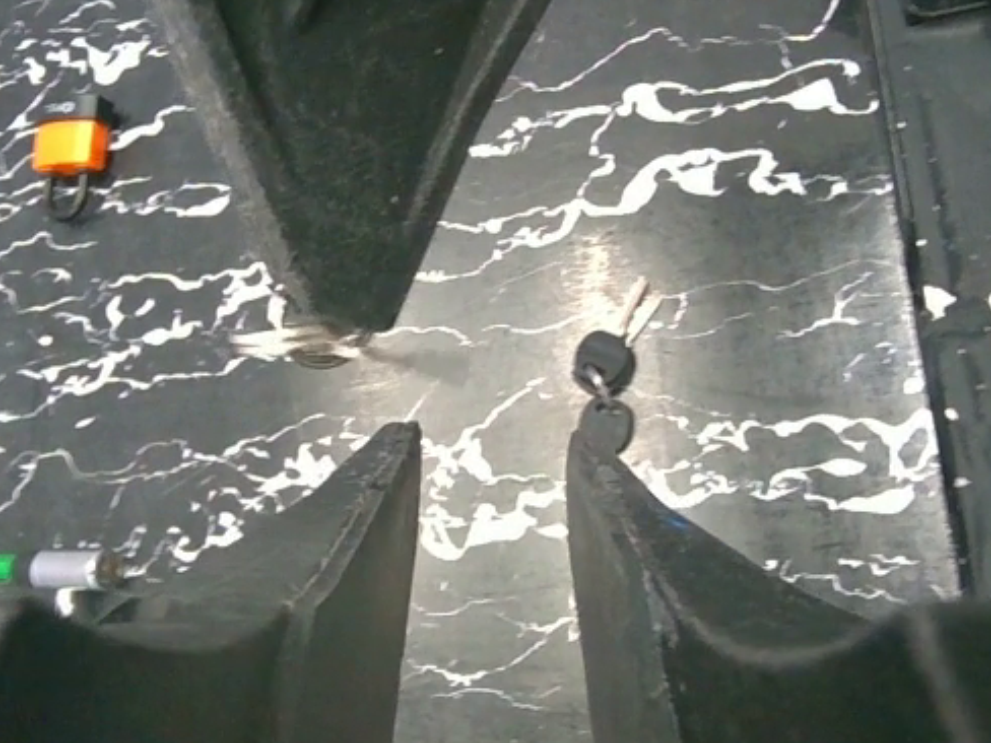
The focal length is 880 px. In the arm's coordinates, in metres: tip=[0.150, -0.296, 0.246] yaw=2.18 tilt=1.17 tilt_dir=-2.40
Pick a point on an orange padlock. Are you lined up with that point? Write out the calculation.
Orange padlock: pixel (72, 137)
Where the gripper would land, going straight down: (659, 529)
Offset right in the image ≈ -0.320 m
Offset up in the image ≈ 0.223 m
Image right, in the arm's axes = (cos(yaw), sin(yaw)) = (cos(2.18), sin(2.18)) = (-0.572, 0.820)
Image up, in the arm's axes = (-sin(yaw), cos(yaw)) = (-0.820, -0.572)
Move = offset right · image right + offset up · image up = -0.320 · (-0.572, 0.820) + 0.223 · (-0.820, -0.572) = (0.000, -0.390) m
Goal = tip + move = (0.150, -0.296) + (0.000, -0.390) = (0.150, -0.686) m
Distance to move = √(0.000² + (-0.390)²) = 0.390 m
Lined up (within 0.02 m)? 0.390 ≥ 0.02, so no
